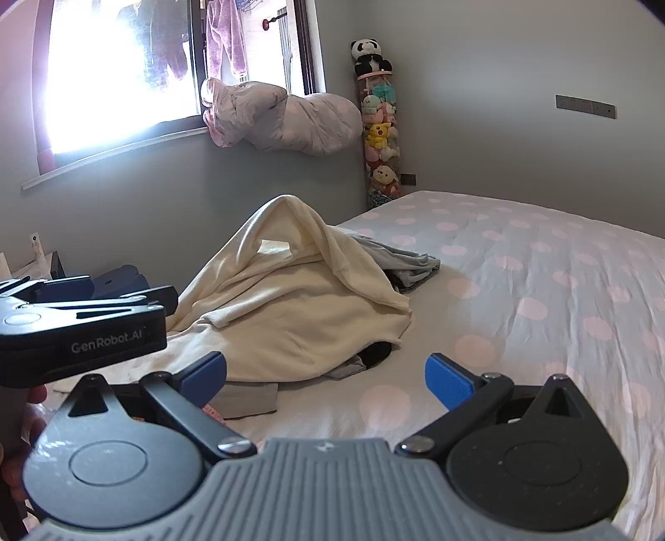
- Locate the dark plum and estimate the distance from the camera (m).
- This photo doesn't show any dark plum.
